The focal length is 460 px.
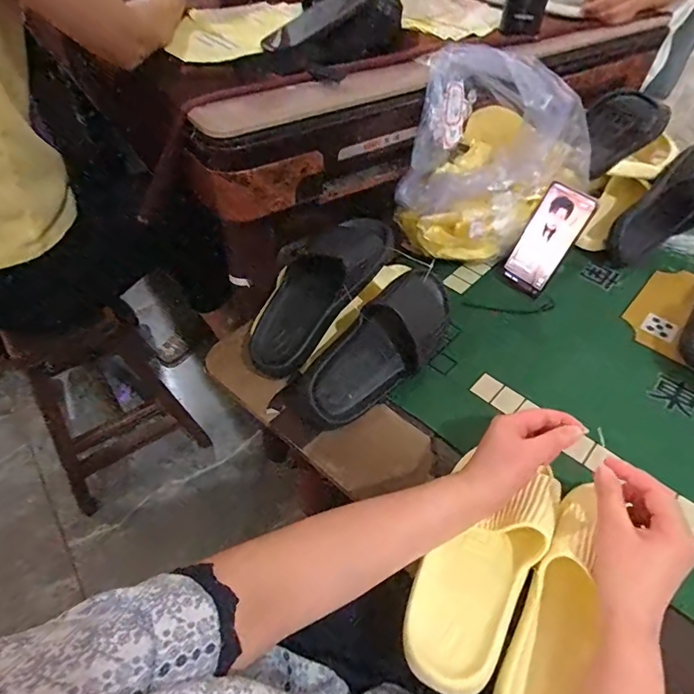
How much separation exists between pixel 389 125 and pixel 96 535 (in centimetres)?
98.5

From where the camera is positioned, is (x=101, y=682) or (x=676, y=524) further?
(x=676, y=524)

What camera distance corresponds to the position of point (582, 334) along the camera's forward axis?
2.262 feet

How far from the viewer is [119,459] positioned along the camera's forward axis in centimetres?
103.9

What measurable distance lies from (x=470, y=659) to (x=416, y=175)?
61.5cm

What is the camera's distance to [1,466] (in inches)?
43.17

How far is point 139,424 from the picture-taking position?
3.305 feet

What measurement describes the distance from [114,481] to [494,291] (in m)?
0.911

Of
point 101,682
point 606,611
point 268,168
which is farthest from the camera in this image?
point 268,168

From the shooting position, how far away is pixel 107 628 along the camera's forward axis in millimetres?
280

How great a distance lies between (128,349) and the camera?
143.4 centimetres

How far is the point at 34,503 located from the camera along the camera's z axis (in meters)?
1.037

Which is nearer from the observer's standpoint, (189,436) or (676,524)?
(676,524)

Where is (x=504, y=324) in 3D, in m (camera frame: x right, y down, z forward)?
(0.238, -0.034, 0.700)

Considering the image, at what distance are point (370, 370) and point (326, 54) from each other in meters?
0.476

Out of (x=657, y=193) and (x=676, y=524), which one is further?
(x=657, y=193)

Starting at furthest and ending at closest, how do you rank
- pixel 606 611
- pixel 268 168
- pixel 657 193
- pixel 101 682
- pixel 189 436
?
pixel 189 436
pixel 657 193
pixel 268 168
pixel 606 611
pixel 101 682

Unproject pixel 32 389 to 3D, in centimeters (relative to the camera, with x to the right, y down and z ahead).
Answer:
(-81.6, 11.1, 120.1)

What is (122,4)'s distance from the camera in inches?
28.47

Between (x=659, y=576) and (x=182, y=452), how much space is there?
98.7 cm

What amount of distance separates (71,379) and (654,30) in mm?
1528

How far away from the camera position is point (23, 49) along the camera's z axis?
647 mm

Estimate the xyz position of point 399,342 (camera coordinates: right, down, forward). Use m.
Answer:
(0.068, -0.006, 0.593)
